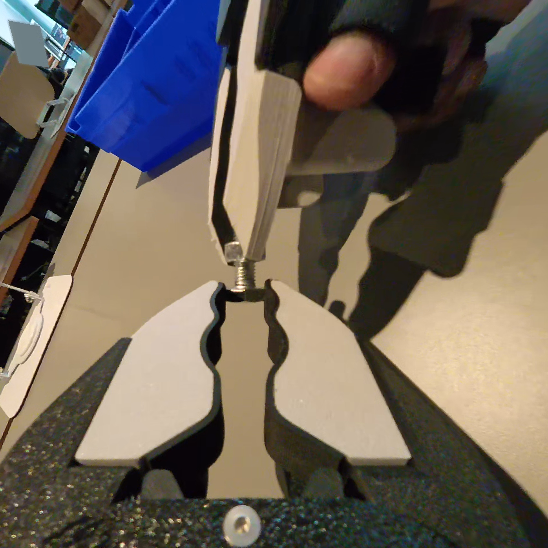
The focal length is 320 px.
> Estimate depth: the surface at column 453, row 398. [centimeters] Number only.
12.8
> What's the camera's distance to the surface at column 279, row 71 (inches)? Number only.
4.0
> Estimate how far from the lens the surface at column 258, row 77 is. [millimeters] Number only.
100
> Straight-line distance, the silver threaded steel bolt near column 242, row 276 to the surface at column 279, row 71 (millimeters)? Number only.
67
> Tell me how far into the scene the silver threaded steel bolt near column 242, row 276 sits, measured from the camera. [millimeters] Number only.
127
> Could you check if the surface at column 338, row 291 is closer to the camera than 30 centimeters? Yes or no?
Yes.
